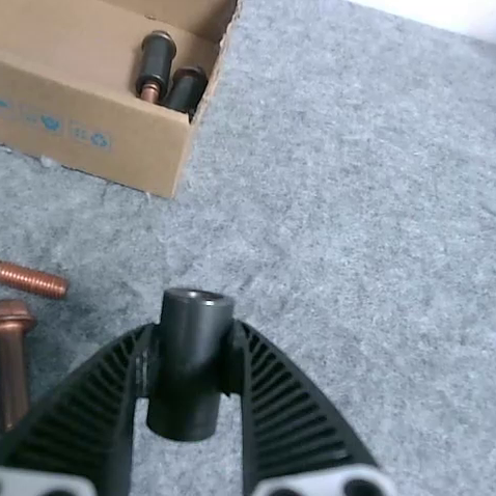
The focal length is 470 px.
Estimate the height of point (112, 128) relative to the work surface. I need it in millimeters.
35
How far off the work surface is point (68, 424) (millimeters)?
88
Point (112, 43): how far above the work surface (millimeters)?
0
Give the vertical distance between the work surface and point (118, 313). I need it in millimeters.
0
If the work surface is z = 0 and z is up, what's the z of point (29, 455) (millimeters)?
92
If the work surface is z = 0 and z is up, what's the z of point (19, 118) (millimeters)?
24
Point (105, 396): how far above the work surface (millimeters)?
82
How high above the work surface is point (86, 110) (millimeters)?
40
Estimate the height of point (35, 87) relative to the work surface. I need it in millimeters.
43
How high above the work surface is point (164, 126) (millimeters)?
45
